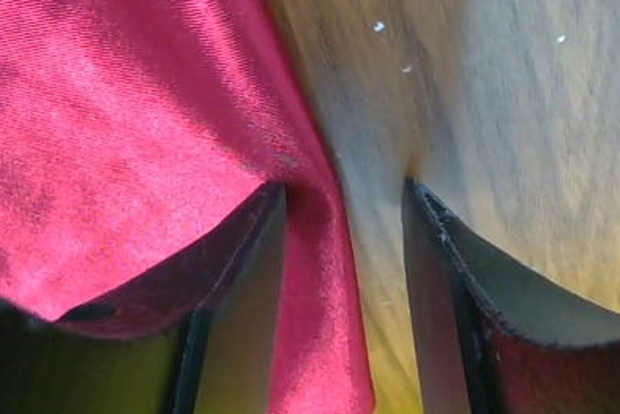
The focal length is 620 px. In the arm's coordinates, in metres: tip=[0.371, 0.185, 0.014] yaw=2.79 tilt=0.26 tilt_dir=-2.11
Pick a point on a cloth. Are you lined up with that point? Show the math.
Cloth: pixel (62, 84)
Where the gripper would land: (341, 192)
Offset right in the picture ≈ -0.059 m
Offset up in the picture ≈ 0.032 m
Picture right, in the arm's axes = (cos(yaw), sin(yaw)) = (cos(2.79), sin(2.79)) = (-0.939, 0.344)
Picture up, in the arm's axes = (-sin(yaw), cos(yaw)) = (-0.344, -0.939)
Move = offset right · picture right + offset up · picture up = -0.059 · (-0.939, 0.344) + 0.032 · (-0.344, -0.939) = (0.044, -0.050) m
New position = tip + move = (0.371, 0.185) + (0.044, -0.050) = (0.415, 0.135) m
Distance to move = √(0.044² + (-0.050)²) = 0.067 m
Lined up (within 0.02 m)? 0.067 ≥ 0.02, so no
